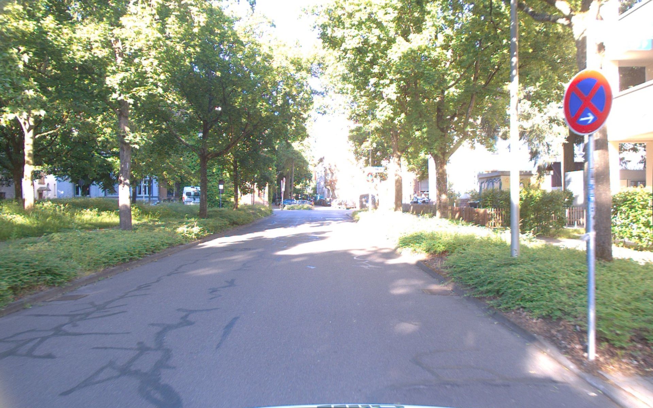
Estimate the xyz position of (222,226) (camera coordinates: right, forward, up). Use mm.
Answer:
(-5203, 26170, -1164)

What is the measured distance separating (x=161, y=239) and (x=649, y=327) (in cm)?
1440

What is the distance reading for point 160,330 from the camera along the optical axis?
21.5ft

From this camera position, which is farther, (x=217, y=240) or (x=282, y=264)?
(x=217, y=240)

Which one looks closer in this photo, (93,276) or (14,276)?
(14,276)

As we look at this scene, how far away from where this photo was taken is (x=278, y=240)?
70.5ft

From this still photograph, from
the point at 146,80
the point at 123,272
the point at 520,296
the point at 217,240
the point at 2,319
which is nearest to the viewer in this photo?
the point at 520,296

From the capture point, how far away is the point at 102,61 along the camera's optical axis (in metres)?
15.8

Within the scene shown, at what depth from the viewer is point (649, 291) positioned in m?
6.34

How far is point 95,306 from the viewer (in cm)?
836

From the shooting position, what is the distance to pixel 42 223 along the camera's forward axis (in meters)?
20.9

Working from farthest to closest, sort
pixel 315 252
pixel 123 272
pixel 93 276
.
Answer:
1. pixel 315 252
2. pixel 123 272
3. pixel 93 276

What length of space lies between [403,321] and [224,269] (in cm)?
649

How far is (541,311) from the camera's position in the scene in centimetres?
664

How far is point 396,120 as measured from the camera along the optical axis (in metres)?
18.7

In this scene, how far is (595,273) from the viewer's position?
23.6 feet

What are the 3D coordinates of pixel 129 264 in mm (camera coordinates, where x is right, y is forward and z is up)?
(-4959, 13472, -1483)

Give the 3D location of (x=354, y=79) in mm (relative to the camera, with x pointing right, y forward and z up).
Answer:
(706, 17440, 3666)

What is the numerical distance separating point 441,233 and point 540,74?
5.22 meters

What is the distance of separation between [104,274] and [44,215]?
13099 millimetres

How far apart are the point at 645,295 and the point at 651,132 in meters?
17.2

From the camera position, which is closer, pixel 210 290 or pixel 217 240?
pixel 210 290

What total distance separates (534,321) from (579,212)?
71.5 ft
